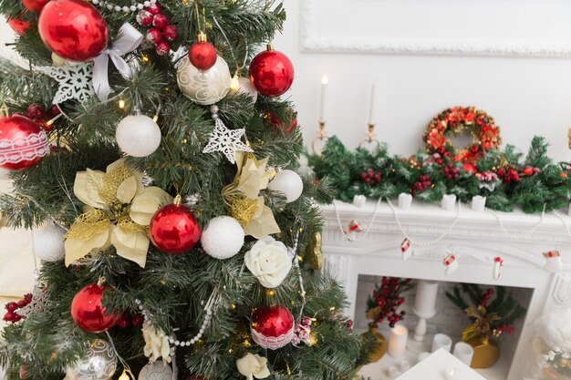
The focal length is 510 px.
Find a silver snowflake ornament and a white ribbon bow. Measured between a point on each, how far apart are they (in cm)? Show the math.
Silver snowflake ornament: at (72, 82), depth ≈ 77.4 cm
White ribbon bow: at (115, 53), depth ≈ 77.0 cm
Gap in the image plane ≈ 7.9 cm
Depth gap = 77.4 − 77.0 = 0.4 cm
Straight-line distance = √(gap in the image plane² + depth gap²) = √(7.9² + 0.4²) = 7.9 cm
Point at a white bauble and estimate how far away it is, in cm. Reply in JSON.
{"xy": [203, 81], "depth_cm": 77.2}
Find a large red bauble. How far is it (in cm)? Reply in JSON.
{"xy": [174, 229], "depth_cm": 77.4}
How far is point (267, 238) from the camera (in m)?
0.911
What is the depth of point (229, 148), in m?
0.801
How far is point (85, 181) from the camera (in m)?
0.835
